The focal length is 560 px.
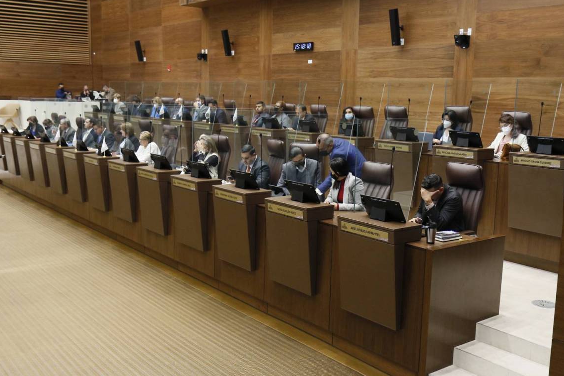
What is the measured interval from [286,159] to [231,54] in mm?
7673

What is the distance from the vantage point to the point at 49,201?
7193mm

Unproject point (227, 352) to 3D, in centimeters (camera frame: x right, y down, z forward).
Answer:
(-32, 96, 326)

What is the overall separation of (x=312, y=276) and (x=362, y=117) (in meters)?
5.22

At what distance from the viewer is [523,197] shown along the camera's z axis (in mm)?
4056

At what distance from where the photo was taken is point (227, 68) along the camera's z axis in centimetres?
1222

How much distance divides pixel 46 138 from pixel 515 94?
235 inches

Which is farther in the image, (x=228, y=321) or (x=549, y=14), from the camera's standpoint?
(x=549, y=14)

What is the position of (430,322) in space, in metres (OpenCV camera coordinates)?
(0.72, 0.65, 2.71)

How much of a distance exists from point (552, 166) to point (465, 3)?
4400 mm

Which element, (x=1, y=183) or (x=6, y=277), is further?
(x=1, y=183)

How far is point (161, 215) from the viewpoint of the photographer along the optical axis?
468 centimetres

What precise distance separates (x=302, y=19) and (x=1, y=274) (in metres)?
7.29

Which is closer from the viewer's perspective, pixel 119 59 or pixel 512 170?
pixel 512 170

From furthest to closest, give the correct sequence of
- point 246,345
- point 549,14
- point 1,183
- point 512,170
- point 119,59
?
point 119,59 > point 1,183 > point 549,14 > point 512,170 > point 246,345

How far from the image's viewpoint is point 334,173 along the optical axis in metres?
3.73

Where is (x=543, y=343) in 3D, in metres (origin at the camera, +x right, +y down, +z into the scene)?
(1.32, 0.78, 2.79)

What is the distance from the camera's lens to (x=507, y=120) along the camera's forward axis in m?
5.38

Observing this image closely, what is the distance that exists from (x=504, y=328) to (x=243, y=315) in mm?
1691

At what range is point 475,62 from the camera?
7564 millimetres

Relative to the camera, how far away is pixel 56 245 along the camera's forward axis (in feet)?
18.3

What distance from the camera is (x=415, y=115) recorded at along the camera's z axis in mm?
7579

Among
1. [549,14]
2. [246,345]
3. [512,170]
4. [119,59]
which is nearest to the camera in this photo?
[246,345]
